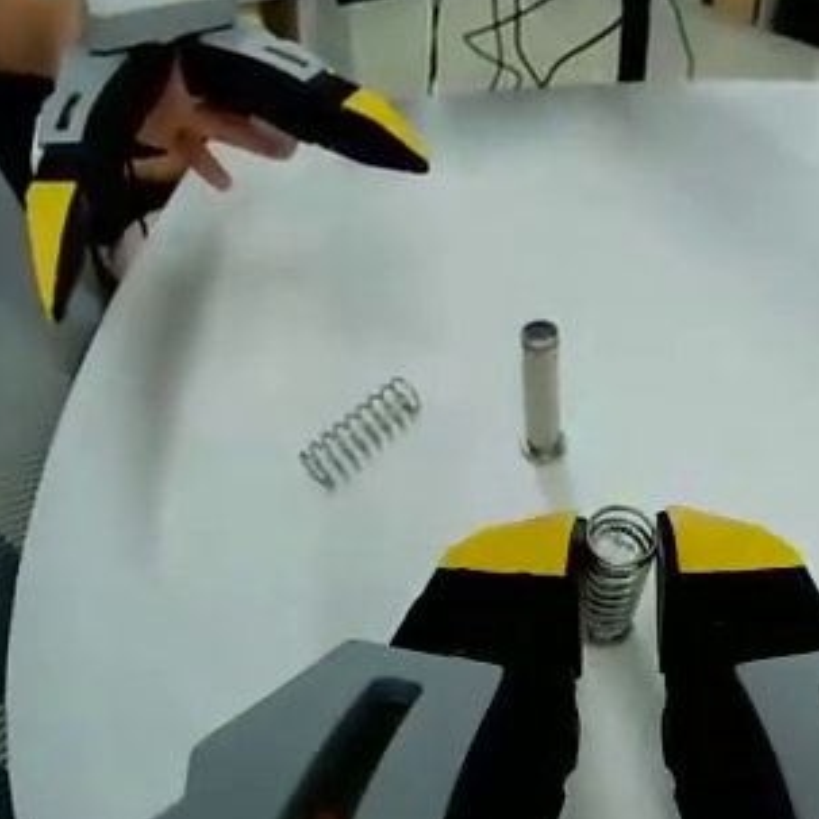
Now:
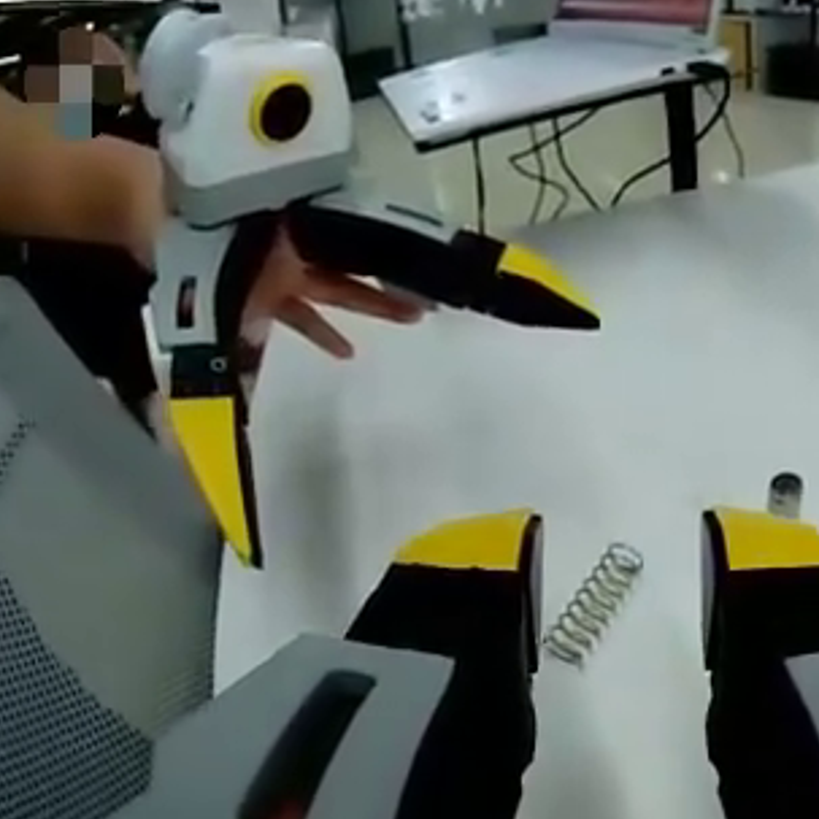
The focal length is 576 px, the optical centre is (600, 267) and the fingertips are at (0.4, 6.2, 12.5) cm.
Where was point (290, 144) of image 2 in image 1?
out of view
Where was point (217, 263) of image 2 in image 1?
[102, 83]
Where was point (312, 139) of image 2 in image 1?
out of view
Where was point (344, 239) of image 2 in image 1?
[224, 75]
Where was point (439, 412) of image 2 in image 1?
[319, 254]
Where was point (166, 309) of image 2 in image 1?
[52, 116]
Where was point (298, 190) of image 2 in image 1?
[187, 27]
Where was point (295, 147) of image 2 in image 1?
out of view
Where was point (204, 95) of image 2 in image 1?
out of view
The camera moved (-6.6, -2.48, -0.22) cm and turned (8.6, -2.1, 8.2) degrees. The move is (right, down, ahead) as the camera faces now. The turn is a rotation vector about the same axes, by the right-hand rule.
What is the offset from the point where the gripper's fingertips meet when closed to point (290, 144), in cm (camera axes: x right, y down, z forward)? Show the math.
Same point in image 1: out of view, so can't triangulate
Estimated depth ≈ 18.8 cm
Right of the camera ≈ -11.5 cm
Down from the camera ≈ -4.5 cm
From the fingertips = (right, down, depth) - fingertips = (-11.5, -4.5, 18.8) - (0.4, 6.2, 12.5) = (-11.9, -10.7, 6.3) cm
Between the fingers? no
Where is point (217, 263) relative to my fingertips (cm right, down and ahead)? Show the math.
Same point in image 1: (102, 83)
Lens distortion: too large to triangulate
Estimated depth ≈ 17.0 cm
Right of the camera ≈ -13.5 cm
Down from the camera ≈ -0.1 cm
From the fingertips = (right, down, depth) - fingertips = (-13.5, -0.1, 17.0) - (0.4, 6.2, 12.5) = (-13.9, -6.3, 4.5) cm
Between the fingers? no
